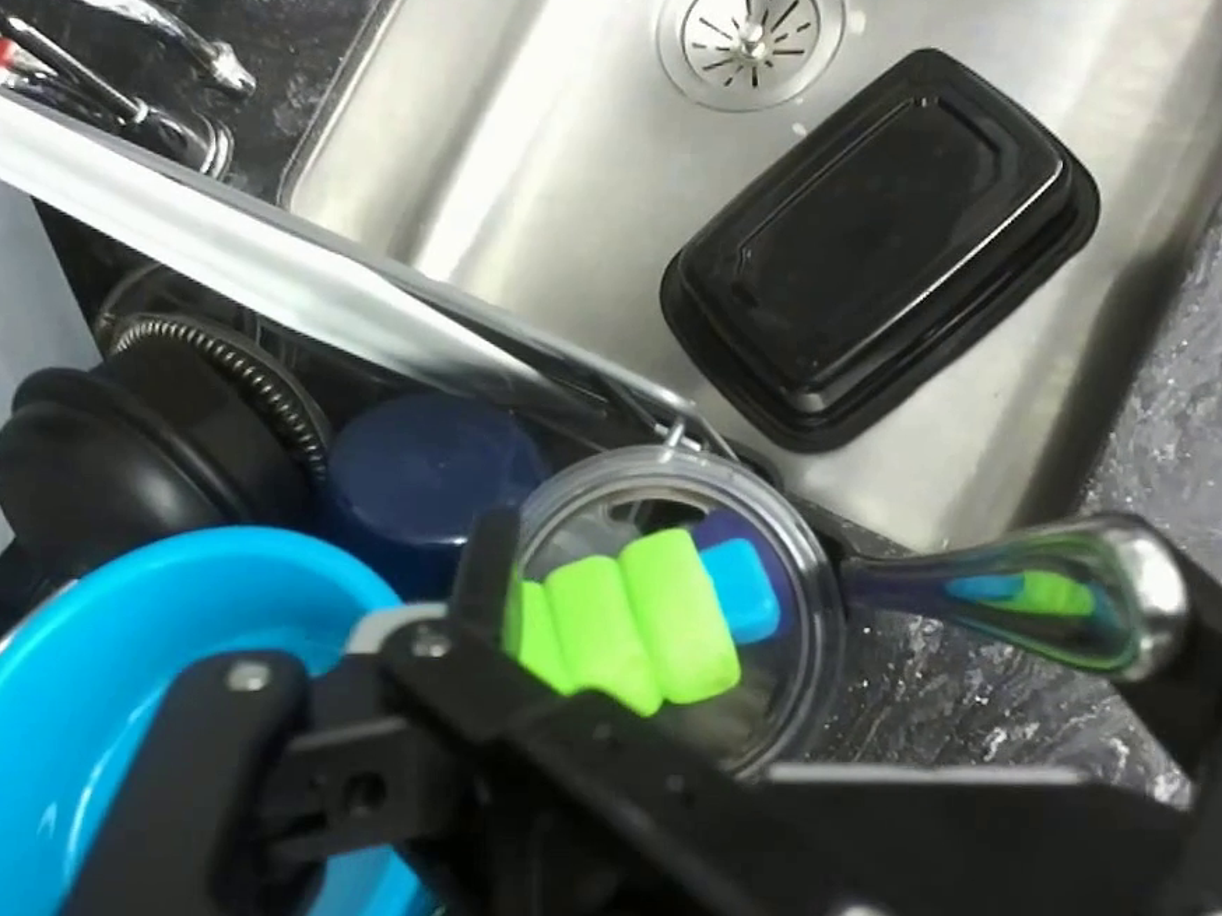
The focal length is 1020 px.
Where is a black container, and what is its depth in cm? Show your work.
Location: (919, 214)
Opposite edges: (718, 386), (1033, 118)
Size in the image = √((1033 - 718)² + (386 - 118)²) = 414 px
Real size ≈ 22.2 cm
Distance from the camera = focal length × real size / size in the image = 1020 × 22.2 / 414 = 54.7 cm
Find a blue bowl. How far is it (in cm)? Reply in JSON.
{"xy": [229, 588], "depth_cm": 24.1}
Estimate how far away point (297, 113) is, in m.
0.53
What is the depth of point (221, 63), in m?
0.40
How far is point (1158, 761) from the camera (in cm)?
36.9
